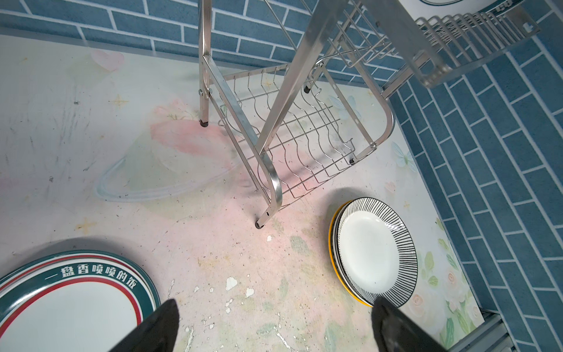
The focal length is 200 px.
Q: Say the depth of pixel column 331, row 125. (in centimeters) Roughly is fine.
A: 54 centimeters.
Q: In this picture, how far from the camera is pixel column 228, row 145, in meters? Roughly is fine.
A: About 0.41 meters.
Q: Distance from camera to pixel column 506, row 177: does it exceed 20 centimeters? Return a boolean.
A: true
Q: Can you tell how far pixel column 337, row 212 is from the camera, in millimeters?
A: It's 406 millimeters away.
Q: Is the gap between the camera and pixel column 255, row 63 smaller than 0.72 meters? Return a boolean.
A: true
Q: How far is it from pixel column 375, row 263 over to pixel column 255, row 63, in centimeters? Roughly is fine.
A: Just about 55 centimeters.
